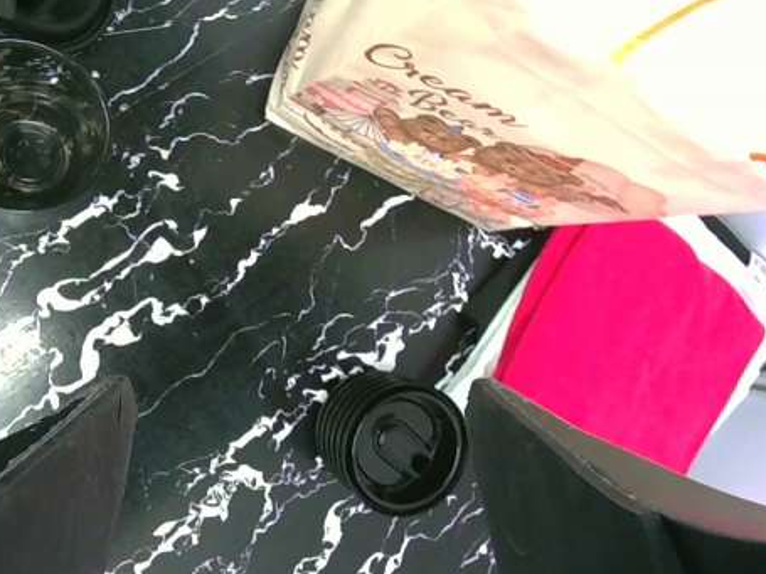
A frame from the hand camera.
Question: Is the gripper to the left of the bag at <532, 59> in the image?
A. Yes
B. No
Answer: A. Yes

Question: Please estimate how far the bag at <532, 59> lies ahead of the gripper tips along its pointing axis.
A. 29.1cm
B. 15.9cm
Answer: B. 15.9cm

